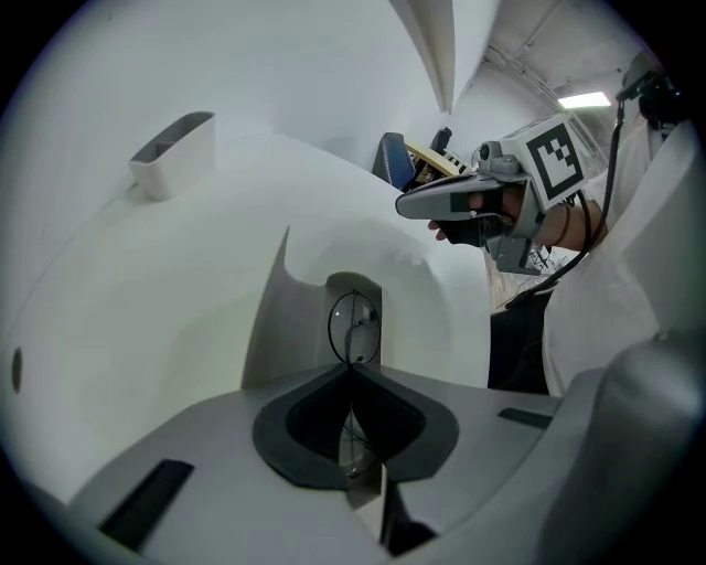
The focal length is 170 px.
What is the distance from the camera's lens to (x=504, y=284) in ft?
6.392

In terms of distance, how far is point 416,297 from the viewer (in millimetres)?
180

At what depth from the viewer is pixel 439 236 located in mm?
206

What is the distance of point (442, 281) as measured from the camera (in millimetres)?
207

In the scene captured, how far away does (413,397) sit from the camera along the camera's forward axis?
6.2cm

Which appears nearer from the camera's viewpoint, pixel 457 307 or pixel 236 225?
pixel 236 225

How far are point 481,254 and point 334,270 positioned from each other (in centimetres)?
31.7

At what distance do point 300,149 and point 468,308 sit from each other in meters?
0.433

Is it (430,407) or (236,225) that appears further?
(236,225)

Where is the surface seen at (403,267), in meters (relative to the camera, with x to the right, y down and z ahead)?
(0.063, -0.019, 0.197)

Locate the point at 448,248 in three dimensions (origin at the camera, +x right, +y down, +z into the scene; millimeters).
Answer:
(163, -58, 254)

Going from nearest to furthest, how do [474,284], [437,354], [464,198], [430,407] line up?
[430,407] → [464,198] → [437,354] → [474,284]

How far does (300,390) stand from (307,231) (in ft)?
0.524

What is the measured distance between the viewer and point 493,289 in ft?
5.706

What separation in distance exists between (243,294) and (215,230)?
9.0cm

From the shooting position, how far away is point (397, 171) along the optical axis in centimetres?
63.9

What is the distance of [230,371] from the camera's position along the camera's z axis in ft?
0.318

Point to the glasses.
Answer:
(354,329)
